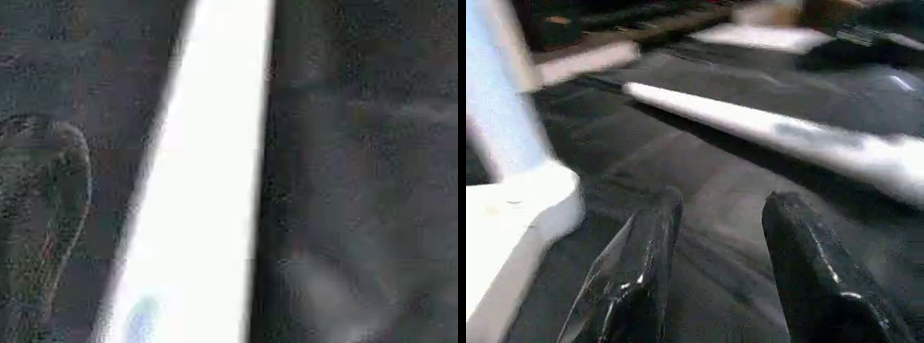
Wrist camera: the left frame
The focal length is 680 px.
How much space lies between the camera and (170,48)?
0.272m

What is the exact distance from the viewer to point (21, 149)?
85 mm

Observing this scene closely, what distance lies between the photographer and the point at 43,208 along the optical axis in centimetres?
8.5

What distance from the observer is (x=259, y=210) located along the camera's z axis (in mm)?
229

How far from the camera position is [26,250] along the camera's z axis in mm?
81

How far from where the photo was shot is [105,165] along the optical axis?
0.233 metres

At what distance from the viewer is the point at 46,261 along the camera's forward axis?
8.7 cm

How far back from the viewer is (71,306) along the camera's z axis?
202mm

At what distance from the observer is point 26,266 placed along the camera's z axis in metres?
0.081
